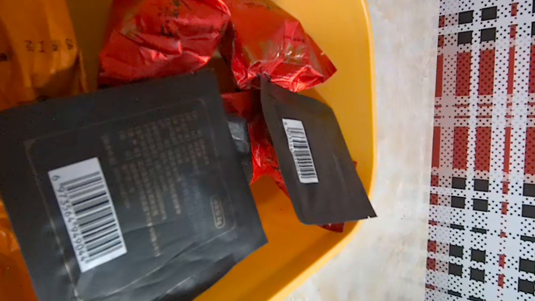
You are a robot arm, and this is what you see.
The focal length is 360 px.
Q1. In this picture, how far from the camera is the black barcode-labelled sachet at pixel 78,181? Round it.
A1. 0.13 m.

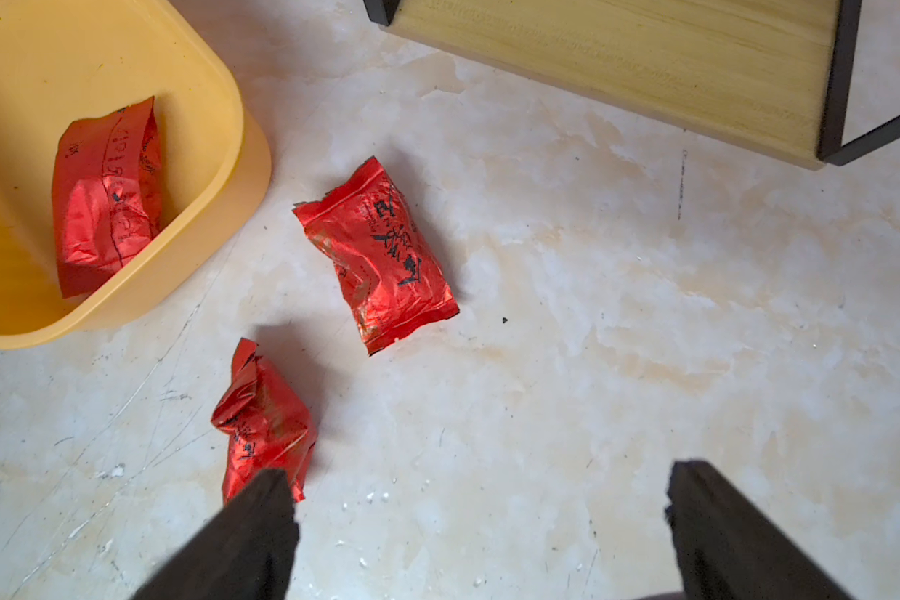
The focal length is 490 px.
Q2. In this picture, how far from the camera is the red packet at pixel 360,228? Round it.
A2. 0.27 m.

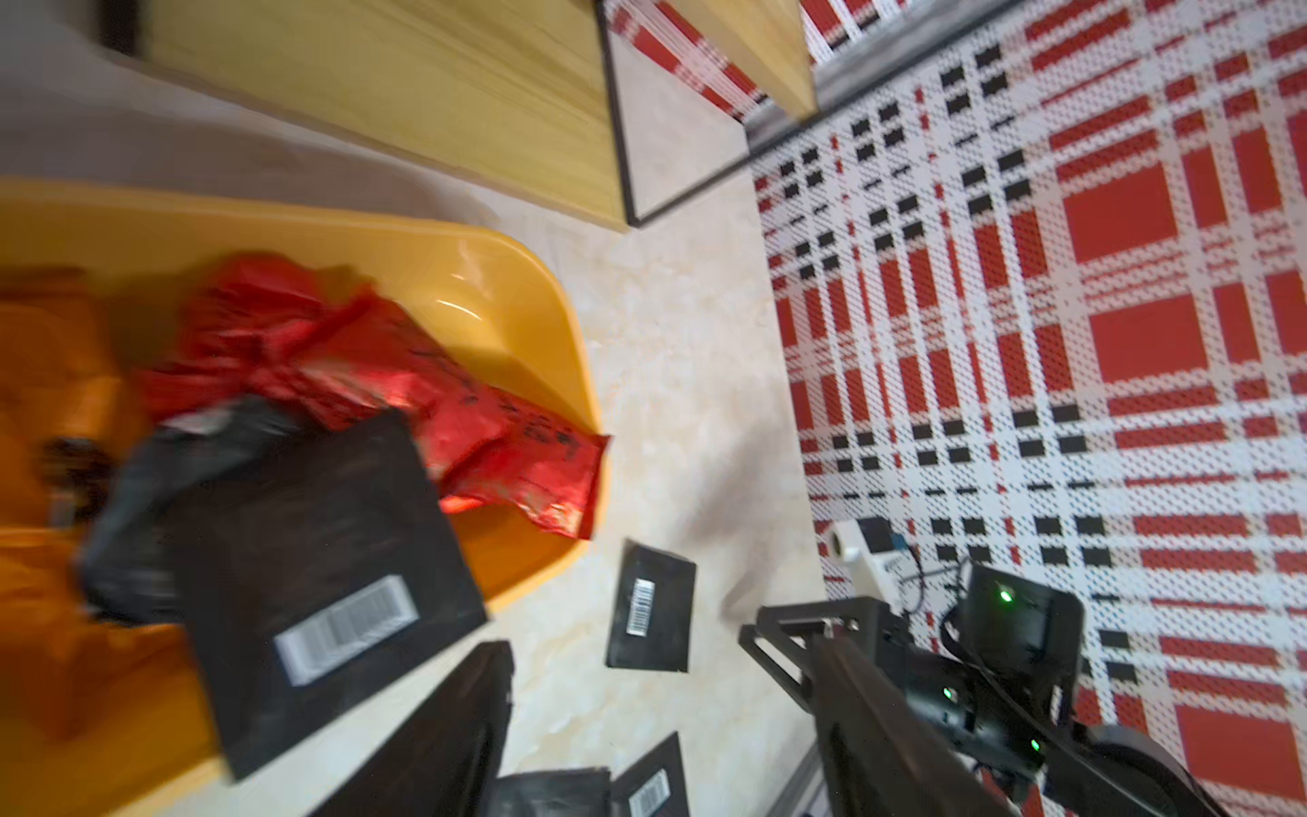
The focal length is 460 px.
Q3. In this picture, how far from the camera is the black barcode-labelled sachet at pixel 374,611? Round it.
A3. 0.17 m.

